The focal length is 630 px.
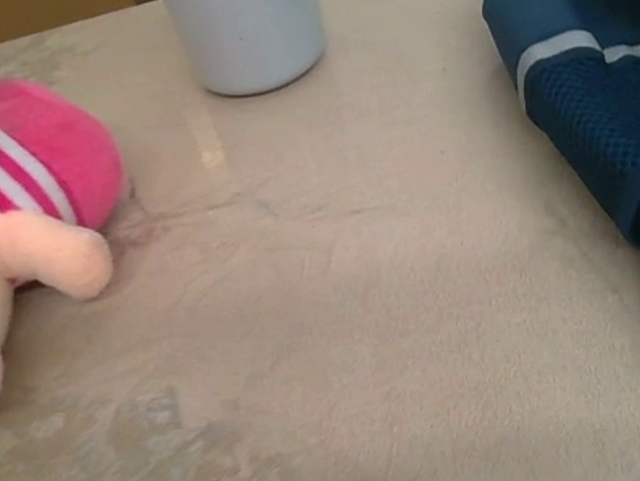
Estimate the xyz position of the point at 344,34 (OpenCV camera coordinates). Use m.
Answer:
(0.013, -0.114, 0.362)

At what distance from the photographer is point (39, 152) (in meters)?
0.234

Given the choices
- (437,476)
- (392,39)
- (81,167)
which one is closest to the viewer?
(437,476)

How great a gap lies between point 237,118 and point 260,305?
0.423ft

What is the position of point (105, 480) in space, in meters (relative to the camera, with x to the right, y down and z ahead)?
(-0.068, 0.075, 0.191)

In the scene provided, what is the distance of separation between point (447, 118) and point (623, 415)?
0.154m

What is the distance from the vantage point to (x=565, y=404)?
7.01 inches

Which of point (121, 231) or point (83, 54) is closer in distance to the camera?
point (121, 231)

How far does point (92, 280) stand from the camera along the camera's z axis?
23.3 centimetres

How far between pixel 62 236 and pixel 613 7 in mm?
228

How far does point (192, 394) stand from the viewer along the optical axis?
0.682 ft

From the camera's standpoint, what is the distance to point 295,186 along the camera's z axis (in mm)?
275

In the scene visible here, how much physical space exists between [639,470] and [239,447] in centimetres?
11.2

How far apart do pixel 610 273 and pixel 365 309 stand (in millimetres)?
81

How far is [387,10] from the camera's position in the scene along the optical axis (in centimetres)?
37.1

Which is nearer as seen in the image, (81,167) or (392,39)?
(81,167)

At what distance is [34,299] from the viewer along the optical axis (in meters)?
0.259

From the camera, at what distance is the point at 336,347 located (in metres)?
0.209

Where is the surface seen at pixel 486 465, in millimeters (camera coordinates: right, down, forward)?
(45, 62, 170)

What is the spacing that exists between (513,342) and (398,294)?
0.042 m

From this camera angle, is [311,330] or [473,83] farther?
[473,83]

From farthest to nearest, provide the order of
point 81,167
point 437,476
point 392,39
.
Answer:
point 392,39 > point 81,167 > point 437,476

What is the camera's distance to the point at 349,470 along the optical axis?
17.7 cm
